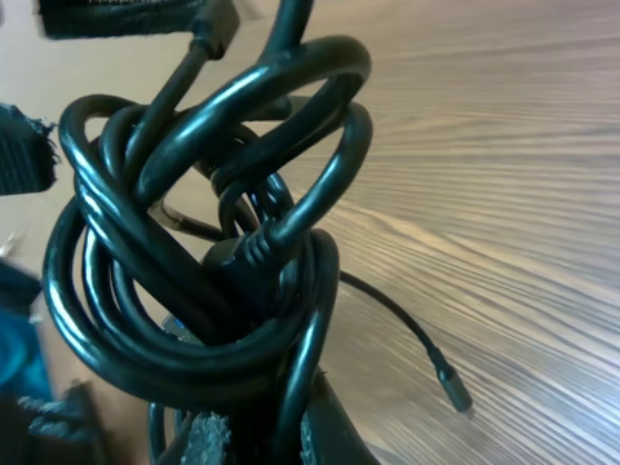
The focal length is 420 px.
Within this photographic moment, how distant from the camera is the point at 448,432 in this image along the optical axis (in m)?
0.274

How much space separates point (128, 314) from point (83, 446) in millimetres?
448

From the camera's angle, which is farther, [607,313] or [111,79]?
[111,79]

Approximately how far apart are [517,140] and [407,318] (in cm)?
17.9

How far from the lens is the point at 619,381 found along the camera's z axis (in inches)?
9.50

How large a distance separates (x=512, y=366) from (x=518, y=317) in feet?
0.109

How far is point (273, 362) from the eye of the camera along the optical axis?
0.267 feet

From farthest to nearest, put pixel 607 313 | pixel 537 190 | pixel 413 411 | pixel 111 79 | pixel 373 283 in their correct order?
pixel 111 79
pixel 373 283
pixel 537 190
pixel 413 411
pixel 607 313

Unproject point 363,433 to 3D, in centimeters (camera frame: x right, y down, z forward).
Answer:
(3.8, 14.5, 30.4)

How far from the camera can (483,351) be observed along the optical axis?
0.949ft

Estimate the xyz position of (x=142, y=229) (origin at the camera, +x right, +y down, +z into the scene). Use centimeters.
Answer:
(-3.2, -0.1, 7.7)

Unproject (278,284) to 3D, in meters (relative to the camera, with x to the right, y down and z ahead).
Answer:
(-0.007, 0.011, 0.088)

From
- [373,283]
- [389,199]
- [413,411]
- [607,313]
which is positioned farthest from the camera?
[389,199]

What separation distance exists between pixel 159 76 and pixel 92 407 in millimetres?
703

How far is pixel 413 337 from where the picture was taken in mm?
322

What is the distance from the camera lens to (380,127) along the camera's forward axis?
0.480 meters

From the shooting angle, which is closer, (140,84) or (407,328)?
(407,328)

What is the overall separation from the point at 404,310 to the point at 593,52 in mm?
274

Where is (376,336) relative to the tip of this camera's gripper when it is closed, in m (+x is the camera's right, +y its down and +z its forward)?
(0.059, 0.049, 0.246)

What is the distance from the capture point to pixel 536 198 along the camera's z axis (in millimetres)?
327

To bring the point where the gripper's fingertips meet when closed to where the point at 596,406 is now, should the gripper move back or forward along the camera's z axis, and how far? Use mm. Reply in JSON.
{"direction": "forward", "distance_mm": 147}

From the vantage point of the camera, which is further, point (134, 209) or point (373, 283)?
point (373, 283)

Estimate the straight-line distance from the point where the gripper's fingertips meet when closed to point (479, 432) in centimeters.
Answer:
22.2

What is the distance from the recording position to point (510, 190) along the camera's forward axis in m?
0.343

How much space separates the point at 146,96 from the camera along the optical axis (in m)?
0.906

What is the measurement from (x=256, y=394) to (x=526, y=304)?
0.264 metres

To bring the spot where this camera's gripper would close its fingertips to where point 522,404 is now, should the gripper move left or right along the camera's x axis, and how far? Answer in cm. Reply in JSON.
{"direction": "right", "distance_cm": 13.4}
